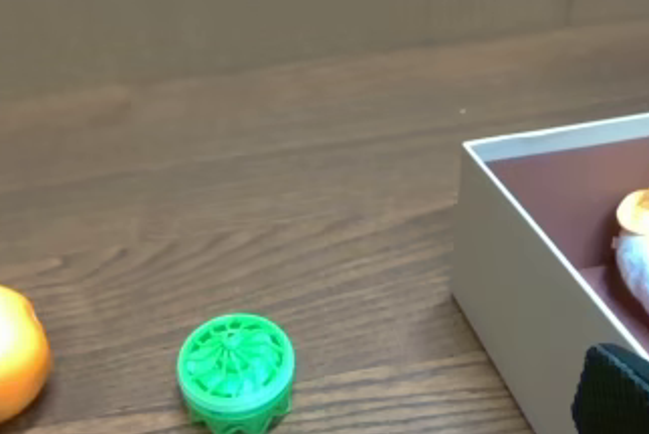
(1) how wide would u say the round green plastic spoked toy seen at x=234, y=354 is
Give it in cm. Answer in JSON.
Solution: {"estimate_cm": 4.9}
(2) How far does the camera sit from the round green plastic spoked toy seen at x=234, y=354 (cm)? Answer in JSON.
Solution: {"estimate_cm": 28.7}
